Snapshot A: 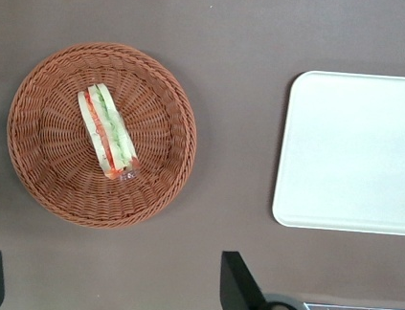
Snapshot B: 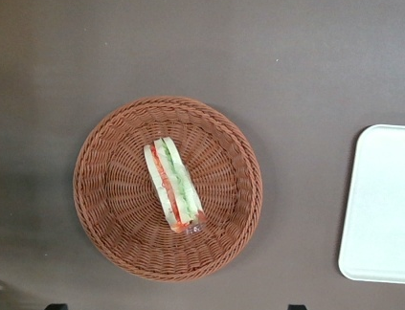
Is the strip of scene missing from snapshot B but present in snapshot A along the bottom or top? Bottom
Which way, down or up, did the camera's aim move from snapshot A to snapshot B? Up
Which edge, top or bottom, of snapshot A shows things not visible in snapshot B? Bottom
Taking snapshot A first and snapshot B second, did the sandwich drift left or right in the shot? Right
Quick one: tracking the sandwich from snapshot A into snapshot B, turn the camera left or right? Right
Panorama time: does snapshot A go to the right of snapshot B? Yes
